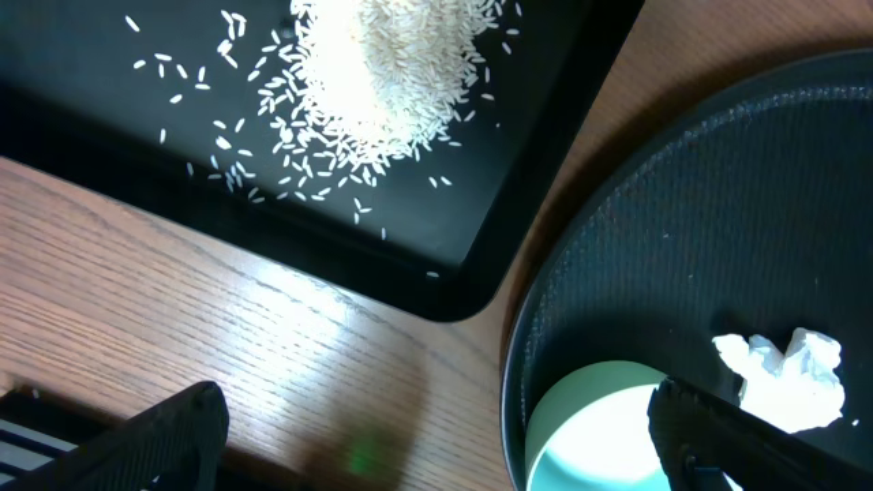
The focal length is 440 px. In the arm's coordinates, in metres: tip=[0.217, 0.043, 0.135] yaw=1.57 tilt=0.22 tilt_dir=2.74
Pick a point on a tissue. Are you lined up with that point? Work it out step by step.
Tissue: pixel (793, 394)
Going straight down, the gripper lands at: (413, 241)
Error right in the image ≈ 0.217 m
Error up in the image ≈ -0.087 m
Image right, in the arm's axes = (cos(yaw), sin(yaw)) = (cos(1.57), sin(1.57)) = (0.001, 1.000)
Image up, in the arm's axes = (-sin(yaw), cos(yaw)) = (-1.000, 0.001)
Move = error right × image right + error up × image up = 0.217 × (0.001, 1.000) + (-0.087) × (-1.000, 0.001) = (0.087, 0.217) m
Target = tip + move = (0.217, 0.043) + (0.087, 0.217) = (0.304, 0.260) m
Length of the move = √(0.087² + 0.217²) = 0.234 m
Lined up (within 0.02 m)? 0.234 ≥ 0.02, so no
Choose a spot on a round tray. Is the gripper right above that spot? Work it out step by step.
Round tray: pixel (714, 246)
Going straight down, the gripper lands at: (413, 241)
Error right in the image ≈ 0.170 m
Error up in the image ≈ -0.004 m
Image right, in the arm's axes = (cos(yaw), sin(yaw)) = (cos(1.57), sin(1.57)) = (0.001, 1.000)
Image up, in the arm's axes = (-sin(yaw), cos(yaw)) = (-1.000, 0.001)
Move = error right × image right + error up × image up = 0.170 × (0.001, 1.000) + (-0.004) × (-1.000, 0.001) = (0.004, 0.170) m
Target = tip + move = (0.217, 0.043) + (0.004, 0.170) = (0.221, 0.213) m
Length of the move = √(0.004² + 0.170²) = 0.170 m
Lined up (within 0.02 m)? 0.170 ≥ 0.02, so no
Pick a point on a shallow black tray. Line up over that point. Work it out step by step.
Shallow black tray: pixel (86, 113)
Going straight down, the gripper lands at: (413, 241)
Error right in the image ≈ -0.153 m
Error up in the image ≈ 0.063 m
Image right, in the arm's axes = (cos(yaw), sin(yaw)) = (cos(1.57), sin(1.57)) = (0.001, 1.000)
Image up, in the arm's axes = (-sin(yaw), cos(yaw)) = (-1.000, 0.001)
Move = error right × image right + error up × image up = -0.153 × (0.001, 1.000) + 0.063 × (-1.000, 0.001) = (-0.063, -0.153) m
Target = tip + move = (0.217, 0.043) + (-0.063, -0.153) = (0.154, -0.110) m
Length of the move = √((-0.063)² + (-0.153)²) = 0.165 m
Lined up already (within 0.02 m)? 0.165 ≥ 0.02, so no
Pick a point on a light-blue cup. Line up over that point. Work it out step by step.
Light-blue cup: pixel (589, 449)
Going straight down, the gripper lands at: (413, 241)
Error right in the image ≈ 0.109 m
Error up in the image ≈ -0.133 m
Image right, in the arm's axes = (cos(yaw), sin(yaw)) = (cos(1.57), sin(1.57)) = (0.001, 1.000)
Image up, in the arm's axes = (-sin(yaw), cos(yaw)) = (-1.000, 0.001)
Move = error right × image right + error up × image up = 0.109 × (0.001, 1.000) + (-0.133) × (-1.000, 0.001) = (0.133, 0.109) m
Target = tip + move = (0.217, 0.043) + (0.133, 0.109) = (0.350, 0.152) m
Length of the move = √(0.133² + 0.109²) = 0.172 m
Lined up already (within 0.02 m)? 0.172 ≥ 0.02, so no
